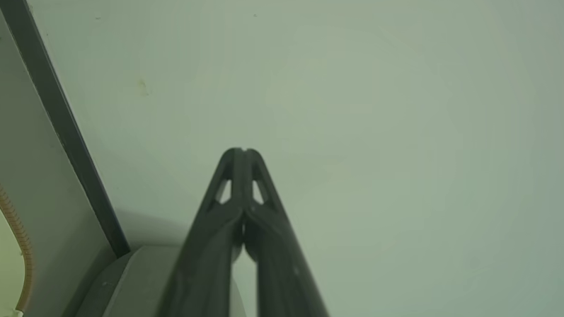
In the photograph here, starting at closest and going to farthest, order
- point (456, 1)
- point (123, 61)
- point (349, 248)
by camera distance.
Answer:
point (456, 1) < point (123, 61) < point (349, 248)

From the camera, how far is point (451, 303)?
631mm

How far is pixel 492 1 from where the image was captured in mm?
373

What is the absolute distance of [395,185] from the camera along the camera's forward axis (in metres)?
0.498

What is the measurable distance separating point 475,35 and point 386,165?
0.185m

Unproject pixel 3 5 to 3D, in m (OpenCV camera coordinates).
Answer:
(-0.365, -0.203, 0.389)

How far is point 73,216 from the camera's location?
0.532m

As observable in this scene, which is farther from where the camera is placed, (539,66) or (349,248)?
(349,248)

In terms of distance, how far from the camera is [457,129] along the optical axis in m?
0.452

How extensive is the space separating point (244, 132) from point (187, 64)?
119 mm

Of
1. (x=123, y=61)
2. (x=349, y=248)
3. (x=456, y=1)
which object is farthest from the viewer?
(x=349, y=248)

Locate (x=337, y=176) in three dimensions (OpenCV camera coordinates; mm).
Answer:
(77, 26, 496)

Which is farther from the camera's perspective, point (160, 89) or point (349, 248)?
point (349, 248)

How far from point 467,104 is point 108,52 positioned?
0.458 m

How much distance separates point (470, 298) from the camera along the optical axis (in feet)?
2.049

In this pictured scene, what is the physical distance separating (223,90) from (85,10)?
0.206m

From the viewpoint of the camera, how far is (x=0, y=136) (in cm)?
40.5

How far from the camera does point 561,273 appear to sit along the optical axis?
1.965 feet

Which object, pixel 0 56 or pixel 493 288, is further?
pixel 493 288

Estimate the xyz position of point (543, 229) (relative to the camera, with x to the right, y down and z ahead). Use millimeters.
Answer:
(377, 103, 532)

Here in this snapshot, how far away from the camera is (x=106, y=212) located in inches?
22.93

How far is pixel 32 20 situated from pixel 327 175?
18.13 inches

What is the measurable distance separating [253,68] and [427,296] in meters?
0.498
